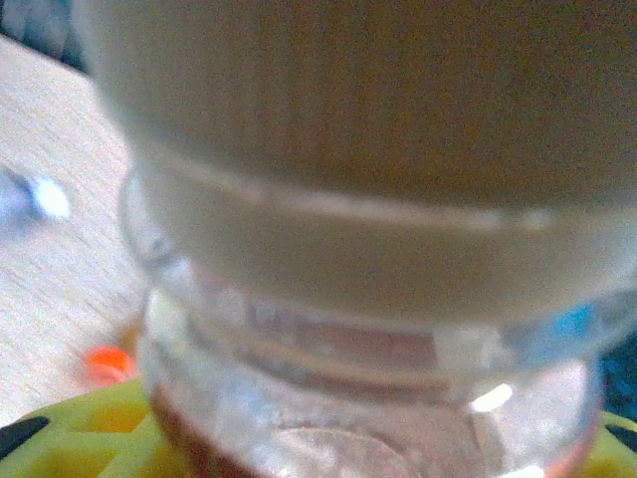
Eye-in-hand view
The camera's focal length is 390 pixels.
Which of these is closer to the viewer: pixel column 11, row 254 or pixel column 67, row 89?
pixel column 11, row 254
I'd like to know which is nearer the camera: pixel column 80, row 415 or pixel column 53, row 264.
pixel column 80, row 415
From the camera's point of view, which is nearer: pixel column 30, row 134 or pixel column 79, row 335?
pixel column 79, row 335
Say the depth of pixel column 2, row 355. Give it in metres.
0.271
